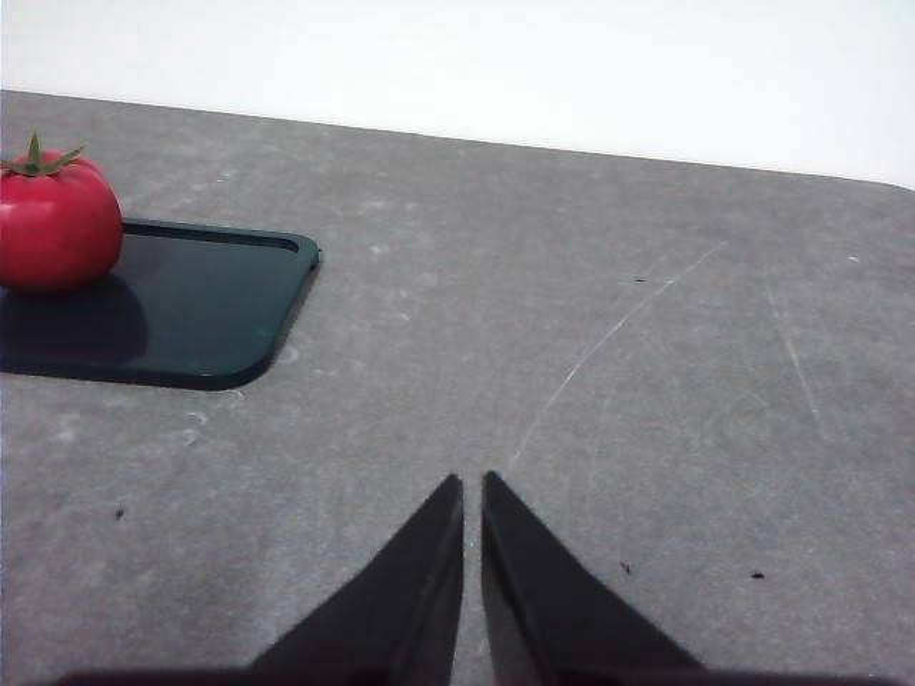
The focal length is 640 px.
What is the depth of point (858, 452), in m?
0.328
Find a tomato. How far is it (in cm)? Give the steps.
Position in the image: (62, 232)
Edge pixels: (61, 153), (61, 290)
Size in the image = 290 - 153 = 137 px
Real size ~ 7.5 cm
Distance from the camera = focal length * real size / size in the image = 640 * 7.5 / 137 = 35.0 cm
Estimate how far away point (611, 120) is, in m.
0.686
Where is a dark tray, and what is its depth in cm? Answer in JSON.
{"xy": [195, 307], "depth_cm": 36.2}
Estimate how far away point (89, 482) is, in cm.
25.8
